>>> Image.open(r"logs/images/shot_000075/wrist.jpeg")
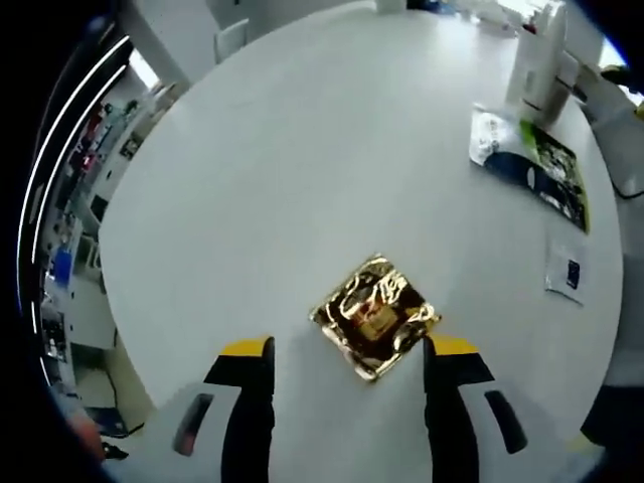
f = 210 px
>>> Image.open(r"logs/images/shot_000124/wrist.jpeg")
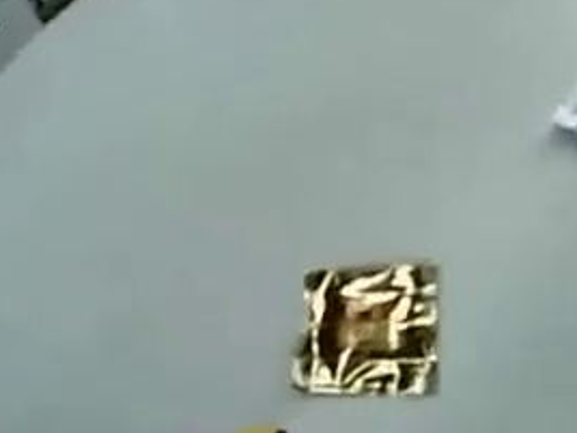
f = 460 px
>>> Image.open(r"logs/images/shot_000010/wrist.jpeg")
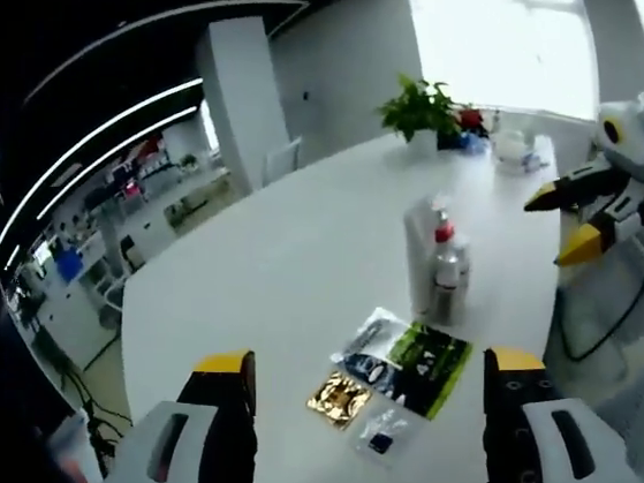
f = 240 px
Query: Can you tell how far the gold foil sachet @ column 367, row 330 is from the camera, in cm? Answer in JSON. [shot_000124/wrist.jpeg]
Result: {"result_cm": 19.6}
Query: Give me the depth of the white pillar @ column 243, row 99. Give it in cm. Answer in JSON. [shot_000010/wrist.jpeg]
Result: {"result_cm": 229.7}
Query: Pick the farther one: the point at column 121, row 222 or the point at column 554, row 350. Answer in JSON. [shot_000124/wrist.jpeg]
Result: {"result": "point at column 121, row 222"}
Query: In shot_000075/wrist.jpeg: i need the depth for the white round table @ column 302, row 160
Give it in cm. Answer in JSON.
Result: {"result_cm": 18.6}
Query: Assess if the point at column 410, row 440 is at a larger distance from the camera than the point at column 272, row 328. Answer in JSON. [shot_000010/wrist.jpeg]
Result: {"result": false}
